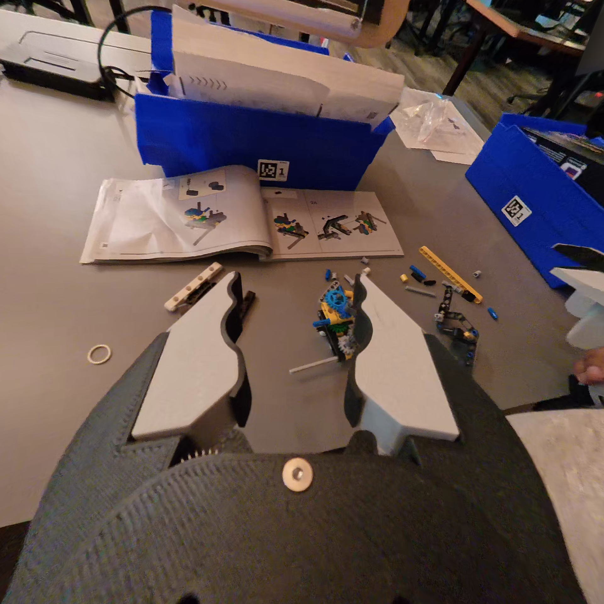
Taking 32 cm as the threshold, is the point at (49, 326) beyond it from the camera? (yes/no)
No.
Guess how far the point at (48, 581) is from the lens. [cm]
4.1
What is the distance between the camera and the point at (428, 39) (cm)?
348.7
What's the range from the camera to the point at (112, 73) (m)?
0.384
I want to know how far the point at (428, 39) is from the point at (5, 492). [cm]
536.2
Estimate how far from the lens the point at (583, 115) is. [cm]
169.3
